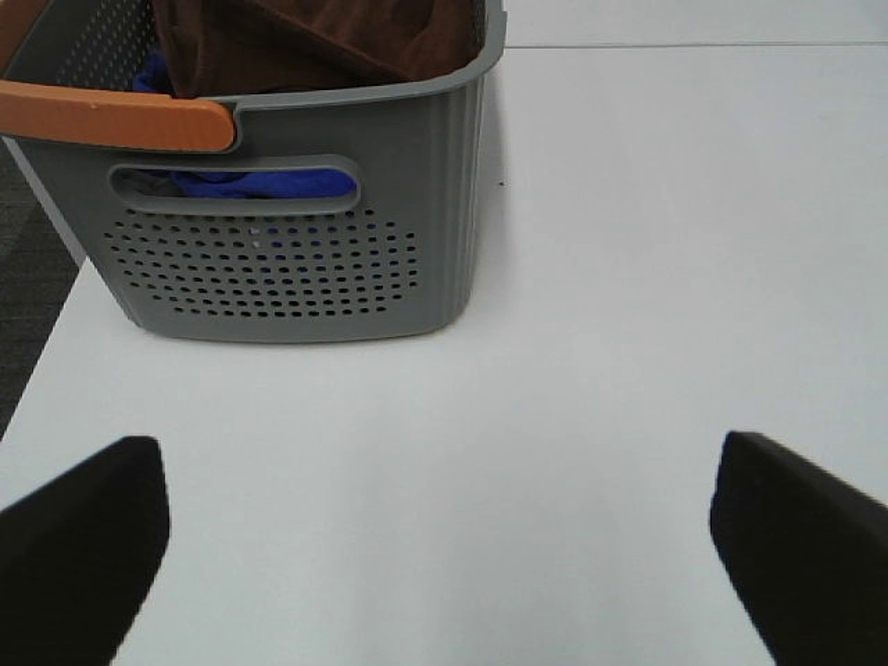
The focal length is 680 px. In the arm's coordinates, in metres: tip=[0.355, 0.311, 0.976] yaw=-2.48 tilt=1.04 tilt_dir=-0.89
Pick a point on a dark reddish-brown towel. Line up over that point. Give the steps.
Dark reddish-brown towel: pixel (318, 40)
Going straight down, the gripper lands: below the image
Offset right in the image ≈ -0.083 m
Offset up in the image ≈ 0.369 m
Image right, in the arm's axes = (cos(yaw), sin(yaw)) = (cos(-2.48), sin(-2.48)) = (-0.789, -0.614)
Image up, in the arm's axes = (-sin(yaw), cos(yaw)) = (0.614, -0.789)
Move = offset right · image right + offset up · image up = -0.083 · (-0.789, -0.614) + 0.369 · (0.614, -0.789) = (0.292, -0.240) m
Target = tip + move = (0.355, 0.311) + (0.292, -0.240) = (0.647, 0.071) m
Distance to move = √(0.292² + (-0.240)²) = 0.378 m
Lined up already (within 0.02 m)? 0.378 ≥ 0.02, so no
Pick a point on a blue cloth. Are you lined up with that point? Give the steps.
Blue cloth: pixel (243, 181)
Going straight down, the gripper lands: below the image
Offset right in the image ≈ -0.106 m
Offset up in the image ≈ 0.228 m
Image right, in the arm's axes = (cos(yaw), sin(yaw)) = (cos(-2.48), sin(-2.48)) = (-0.789, -0.614)
Image up, in the arm's axes = (-sin(yaw), cos(yaw)) = (0.614, -0.789)
Move = offset right · image right + offset up · image up = -0.106 · (-0.789, -0.614) + 0.228 · (0.614, -0.789) = (0.224, -0.115) m
Target = tip + move = (0.355, 0.311) + (0.224, -0.115) = (0.579, 0.196) m
Distance to move = √(0.224² + (-0.115)²) = 0.252 m
Lined up (within 0.02 m)? 0.252 ≥ 0.02, so no
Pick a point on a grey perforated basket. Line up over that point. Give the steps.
Grey perforated basket: pixel (299, 229)
Going straight down, the gripper lands: below the image
Offset right in the image ≈ -0.078 m
Offset up in the image ≈ 0.210 m
Image right, in the arm's axes = (cos(yaw), sin(yaw)) = (cos(-2.48), sin(-2.48)) = (-0.789, -0.614)
Image up, in the arm's axes = (-sin(yaw), cos(yaw)) = (0.614, -0.789)
Move = offset right · image right + offset up · image up = -0.078 · (-0.789, -0.614) + 0.210 · (0.614, -0.789) = (0.190, -0.118) m
Target = tip + move = (0.355, 0.311) + (0.190, -0.118) = (0.545, 0.193) m
Distance to move = √(0.190² + (-0.118)²) = 0.224 m
Lined up already (within 0.02 m)? 0.224 ≥ 0.02, so no
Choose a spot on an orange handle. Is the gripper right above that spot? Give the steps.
Orange handle: pixel (111, 114)
Going straight down, the gripper lands: below the image
Offset right in the image ≈ -0.146 m
Offset up in the image ≈ 0.205 m
Image right, in the arm's axes = (cos(yaw), sin(yaw)) = (cos(-2.48), sin(-2.48)) = (-0.789, -0.614)
Image up, in the arm's axes = (-sin(yaw), cos(yaw)) = (0.614, -0.789)
Move = offset right · image right + offset up · image up = -0.146 · (-0.789, -0.614) + 0.205 · (0.614, -0.789) = (0.241, -0.072) m
Target = tip + move = (0.355, 0.311) + (0.241, -0.072) = (0.596, 0.239) m
Distance to move = √(0.241² + (-0.072)²) = 0.252 m
Lined up (within 0.02 m)? 0.252 ≥ 0.02, so no
